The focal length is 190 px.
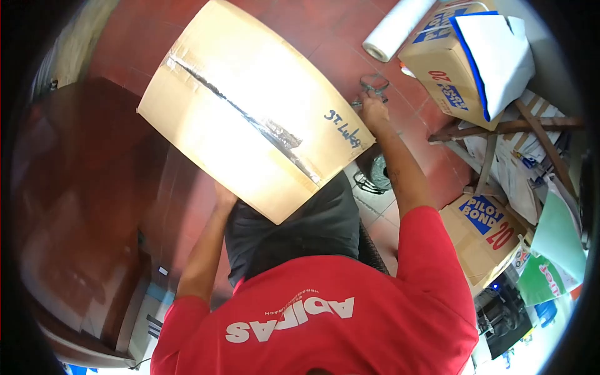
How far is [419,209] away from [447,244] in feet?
0.253

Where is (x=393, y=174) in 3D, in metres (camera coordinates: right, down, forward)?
(0.182, -0.046, 0.353)

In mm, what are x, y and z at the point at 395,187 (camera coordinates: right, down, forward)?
(182, -20, 344)

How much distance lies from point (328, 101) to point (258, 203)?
0.831ft

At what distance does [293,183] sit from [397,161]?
217 mm

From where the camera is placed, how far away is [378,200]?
29.88 inches

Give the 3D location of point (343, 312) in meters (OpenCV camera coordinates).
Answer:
(0.052, 0.147, 0.209)

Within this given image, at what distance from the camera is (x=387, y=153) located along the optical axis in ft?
1.258

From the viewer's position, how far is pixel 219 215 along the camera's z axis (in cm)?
43.2

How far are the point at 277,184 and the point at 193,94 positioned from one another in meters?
0.255

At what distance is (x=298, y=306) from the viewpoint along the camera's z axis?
220mm

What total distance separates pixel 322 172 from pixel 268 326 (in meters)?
0.299

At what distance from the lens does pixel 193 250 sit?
0.372 metres

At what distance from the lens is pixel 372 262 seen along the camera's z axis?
0.584m

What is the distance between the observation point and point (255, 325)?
21.1cm

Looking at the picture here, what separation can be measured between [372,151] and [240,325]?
537 mm

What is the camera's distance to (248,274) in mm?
410

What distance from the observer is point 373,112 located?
440 mm
